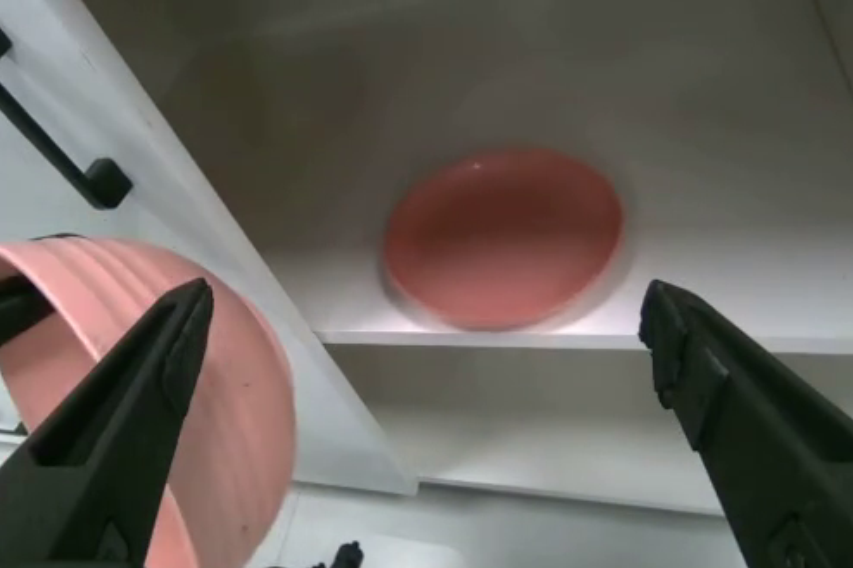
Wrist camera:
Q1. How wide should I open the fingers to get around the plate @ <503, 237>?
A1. 17.0 centimetres

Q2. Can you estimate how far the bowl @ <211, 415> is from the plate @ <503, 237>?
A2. 28.6 centimetres

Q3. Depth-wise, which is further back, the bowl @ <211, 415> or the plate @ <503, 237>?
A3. the plate

